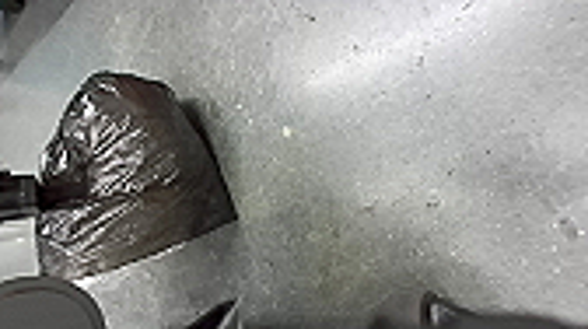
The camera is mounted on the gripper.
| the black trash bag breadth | 24.4 centimeters |
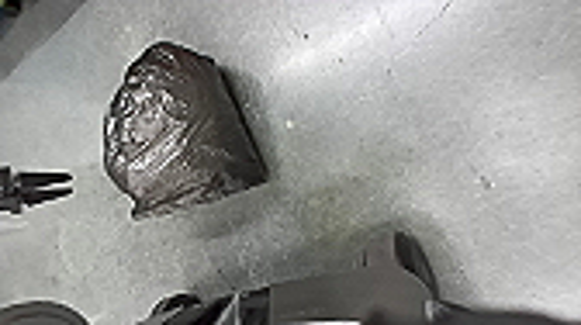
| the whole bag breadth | 26.6 centimeters |
